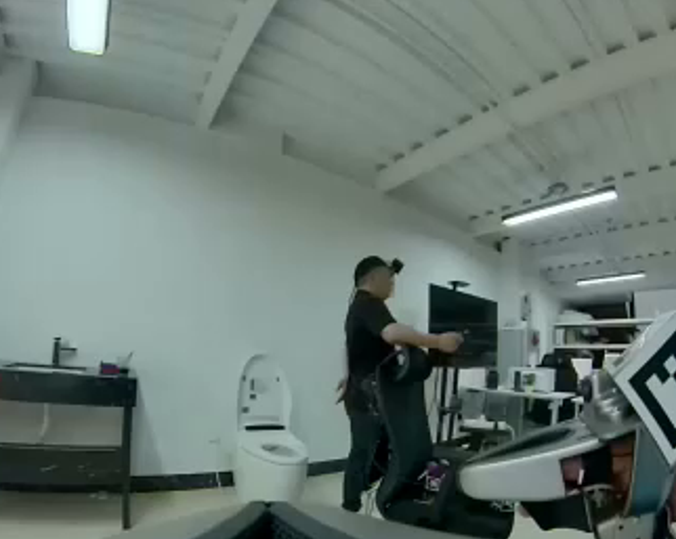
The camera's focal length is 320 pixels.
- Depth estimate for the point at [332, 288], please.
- Looks like 2.7 metres.
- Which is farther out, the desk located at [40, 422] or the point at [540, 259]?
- It would be the point at [540, 259].
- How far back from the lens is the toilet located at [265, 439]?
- It's 1.8 metres away.
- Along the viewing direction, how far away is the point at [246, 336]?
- Around 2.2 metres.
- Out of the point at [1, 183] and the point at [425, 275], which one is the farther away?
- The point at [425, 275] is more distant.
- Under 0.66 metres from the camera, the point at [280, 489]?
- nope
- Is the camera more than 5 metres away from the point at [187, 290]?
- nope
